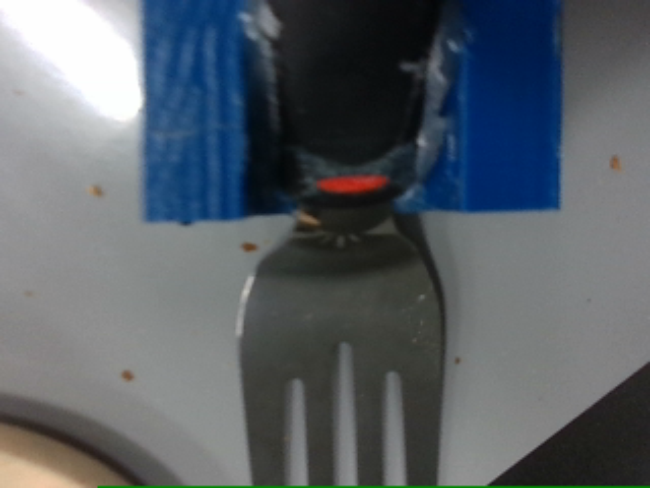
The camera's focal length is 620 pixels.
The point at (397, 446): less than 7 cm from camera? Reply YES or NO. NO
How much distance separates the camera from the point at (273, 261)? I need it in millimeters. 123 mm
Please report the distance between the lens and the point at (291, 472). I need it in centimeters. 14.4 cm
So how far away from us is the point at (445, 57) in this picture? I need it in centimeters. 7.6 cm
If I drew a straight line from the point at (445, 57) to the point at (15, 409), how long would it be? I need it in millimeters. 116 mm
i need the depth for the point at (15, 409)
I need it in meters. 0.134 m
